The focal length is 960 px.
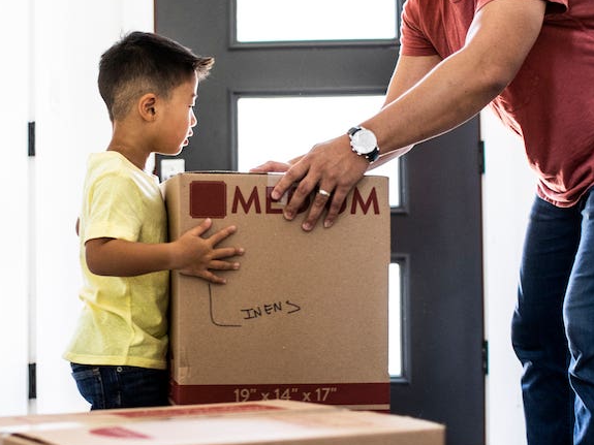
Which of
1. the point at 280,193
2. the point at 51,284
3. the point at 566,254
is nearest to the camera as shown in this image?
the point at 280,193

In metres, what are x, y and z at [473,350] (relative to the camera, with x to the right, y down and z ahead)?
(0.50, 0.37, 2.84)

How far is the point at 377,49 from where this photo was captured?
9.48 ft

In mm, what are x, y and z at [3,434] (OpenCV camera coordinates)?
(-225, 163, 718)

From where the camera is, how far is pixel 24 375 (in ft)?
8.06

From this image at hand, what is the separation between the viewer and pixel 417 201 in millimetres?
2852

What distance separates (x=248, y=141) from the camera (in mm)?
2863

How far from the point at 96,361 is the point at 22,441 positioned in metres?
0.78

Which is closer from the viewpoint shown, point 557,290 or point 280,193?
point 280,193

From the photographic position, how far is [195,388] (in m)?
1.29

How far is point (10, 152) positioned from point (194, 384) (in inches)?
50.4

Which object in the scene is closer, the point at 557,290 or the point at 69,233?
the point at 557,290

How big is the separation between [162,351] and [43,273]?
48.1 inches

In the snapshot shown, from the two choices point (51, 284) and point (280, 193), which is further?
point (51, 284)

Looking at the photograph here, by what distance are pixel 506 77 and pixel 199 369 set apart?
58 centimetres

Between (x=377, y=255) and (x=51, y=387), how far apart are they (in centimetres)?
157

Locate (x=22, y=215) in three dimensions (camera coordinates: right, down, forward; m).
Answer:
(-0.72, -0.02, 2.47)

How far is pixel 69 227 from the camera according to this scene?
2.84m

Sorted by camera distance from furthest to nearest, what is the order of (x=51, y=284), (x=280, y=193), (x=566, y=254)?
1. (x=51, y=284)
2. (x=566, y=254)
3. (x=280, y=193)

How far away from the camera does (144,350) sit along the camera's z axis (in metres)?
1.45

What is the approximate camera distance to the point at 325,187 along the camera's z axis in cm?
130

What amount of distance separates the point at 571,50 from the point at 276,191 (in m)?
0.54

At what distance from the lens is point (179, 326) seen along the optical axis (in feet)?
4.24
